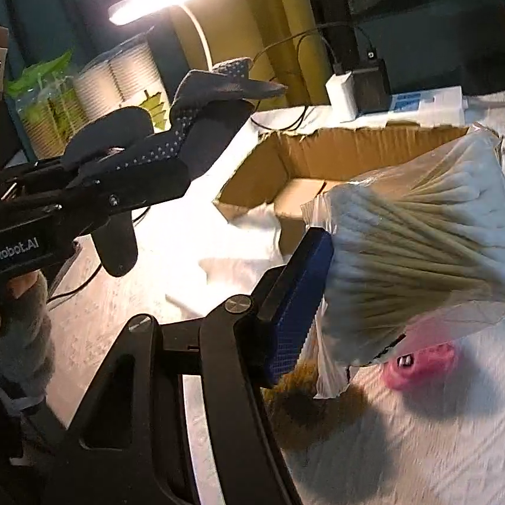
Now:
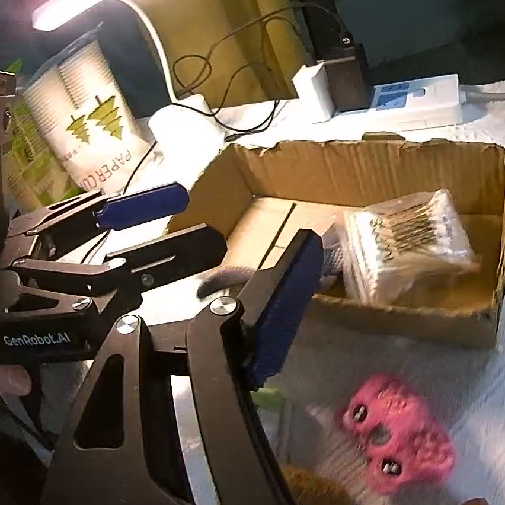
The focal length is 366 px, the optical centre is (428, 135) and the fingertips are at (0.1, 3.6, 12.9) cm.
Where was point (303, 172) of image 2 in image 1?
[335, 154]
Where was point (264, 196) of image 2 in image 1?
[299, 177]
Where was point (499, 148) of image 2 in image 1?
[492, 131]
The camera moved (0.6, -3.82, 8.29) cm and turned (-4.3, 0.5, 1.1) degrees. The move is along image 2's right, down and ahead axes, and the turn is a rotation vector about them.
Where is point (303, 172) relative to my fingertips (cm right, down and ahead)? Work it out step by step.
In image 1: (335, 154)
Lens distortion: small
Corrected for the turn = (335, 154) rotated by (4.3, -0.5, -1.1) degrees = (332, 128)
Shift in y = 128 - 172 = -44 px
Pixels from centre = 128 - 135 = -7 px
Depth = (focal length × move down - pixels from centre × move ahead) / shift = (366 × (-3.82) - (-7) × 8.29) / (-44) = (-1398.12 - (-58.03)) / (-44) = -1340.09 / (-44) = 30.5 cm
Right of the camera ≈ -10.9 cm
Down from the camera ≈ 3.2 cm
From the fingertips = (right, down, depth) - fingertips = (-10.9, 3.2, 30.5) - (0.1, 3.6, 12.9) = (-11.0, -0.4, 17.6) cm
Is that point where the fingertips would close? no
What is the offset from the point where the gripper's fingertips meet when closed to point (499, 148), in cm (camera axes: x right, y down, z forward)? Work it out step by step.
In image 1: (492, 131)
Lens distortion: small
Corrected for the turn = (492, 131) rotated by (4.3, -0.5, -1.1) degrees = (489, 102)
Shift in y = 102 - 148 = -46 px
Pixels from centre = 102 - 135 = -33 px
Depth = (focal length × move down - pixels from centre × move ahead) / shift = (366 × (-3.82) - (-33) × 8.29) / (-46) = (-1398.12 - (-273.57)) / (-46) = -1124.55 / (-46) = 24.4 cm
Right of the camera = (x - centre x) × depth / focal length = (499 - 428) × 24.4 / 366 = 4.7 cm
Down from the camera = (y - centre y) × depth / focal length = (148 - 135) × 24.4 / 366 = 0.9 cm
From the fingertips = (right, down, depth) - fingertips = (4.7, 0.9, 24.4) - (0.1, 3.6, 12.9) = (4.6, -2.7, 11.5) cm
Is that point where the fingertips would close? no
